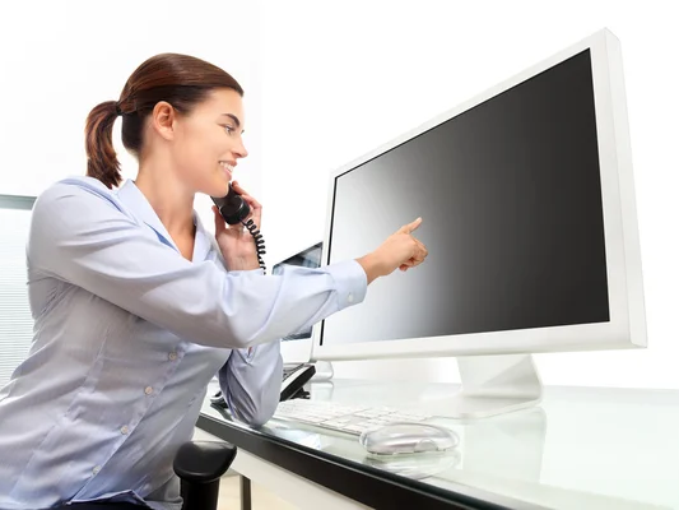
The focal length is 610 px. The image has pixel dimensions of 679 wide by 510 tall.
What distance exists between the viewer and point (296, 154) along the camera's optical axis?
3.03 m

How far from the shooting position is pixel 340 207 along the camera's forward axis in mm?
1476

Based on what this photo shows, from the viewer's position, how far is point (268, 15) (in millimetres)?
3513

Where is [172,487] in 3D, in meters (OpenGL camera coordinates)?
(-0.28, -0.40, -1.04)

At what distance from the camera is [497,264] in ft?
3.24

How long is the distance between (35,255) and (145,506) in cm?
41

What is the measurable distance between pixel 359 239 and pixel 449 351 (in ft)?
1.40

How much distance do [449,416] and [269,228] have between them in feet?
8.28

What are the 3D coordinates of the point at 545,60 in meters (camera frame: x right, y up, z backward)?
(0.33, 0.31, -0.97)

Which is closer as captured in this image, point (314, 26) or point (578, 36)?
point (578, 36)

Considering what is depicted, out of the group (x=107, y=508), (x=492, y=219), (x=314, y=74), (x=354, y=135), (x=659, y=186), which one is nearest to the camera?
(x=107, y=508)

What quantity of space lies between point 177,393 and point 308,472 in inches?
11.7

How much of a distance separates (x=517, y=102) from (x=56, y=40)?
111 inches

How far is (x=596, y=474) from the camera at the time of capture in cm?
60

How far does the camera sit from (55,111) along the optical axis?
3.02 m

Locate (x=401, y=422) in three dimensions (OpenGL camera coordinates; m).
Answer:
(0.08, -0.23, -0.83)

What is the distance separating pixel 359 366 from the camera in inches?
87.4

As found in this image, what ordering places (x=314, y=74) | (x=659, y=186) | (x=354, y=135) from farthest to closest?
(x=314, y=74), (x=354, y=135), (x=659, y=186)

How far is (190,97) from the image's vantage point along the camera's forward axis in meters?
1.07

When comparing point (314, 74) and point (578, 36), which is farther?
point (314, 74)

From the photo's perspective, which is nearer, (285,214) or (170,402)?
(170,402)

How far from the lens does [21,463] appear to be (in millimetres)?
846

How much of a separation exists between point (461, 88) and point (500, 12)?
0.23m
